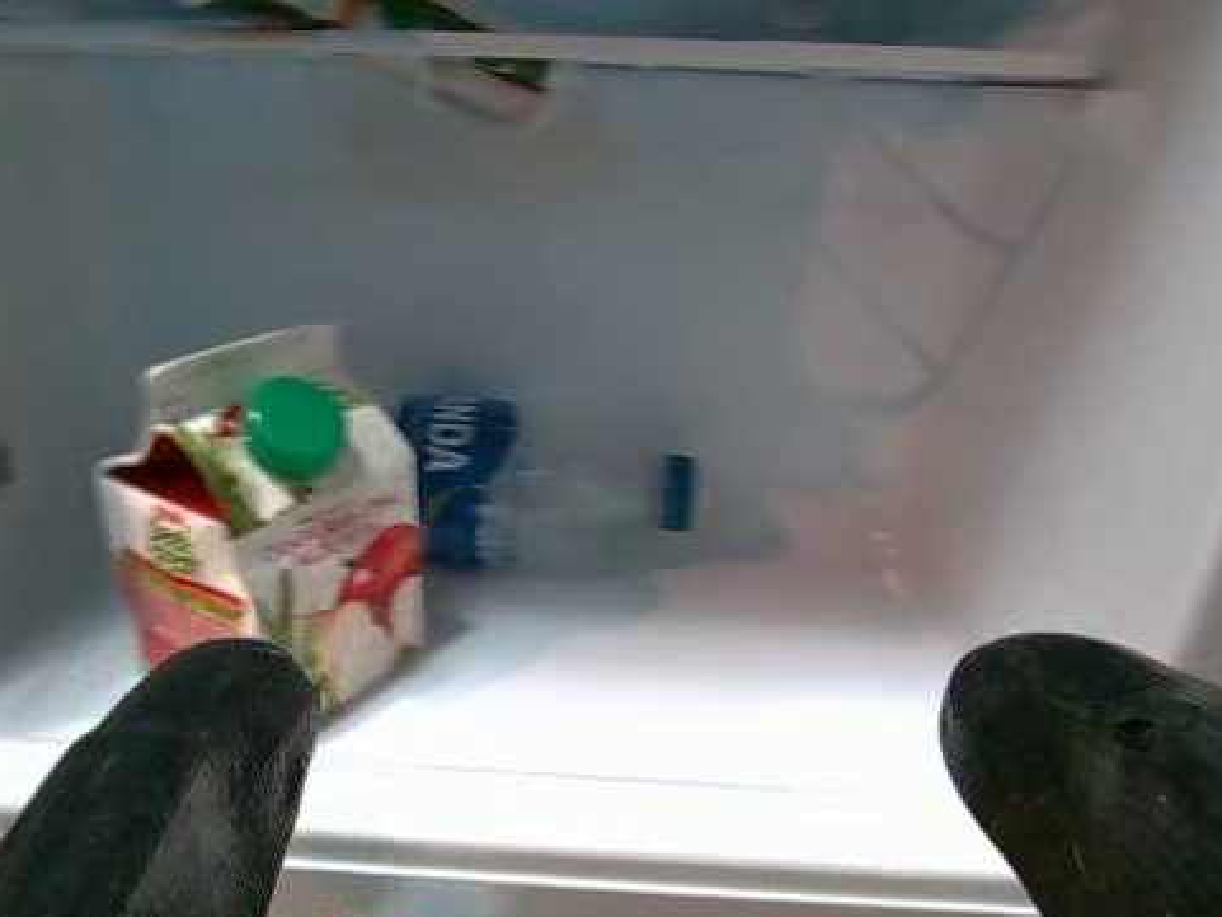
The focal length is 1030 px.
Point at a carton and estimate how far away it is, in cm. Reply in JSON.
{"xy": [268, 539], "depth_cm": 28.2}
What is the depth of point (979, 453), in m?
0.362
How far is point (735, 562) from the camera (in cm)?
42.3
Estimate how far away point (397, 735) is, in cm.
31.5
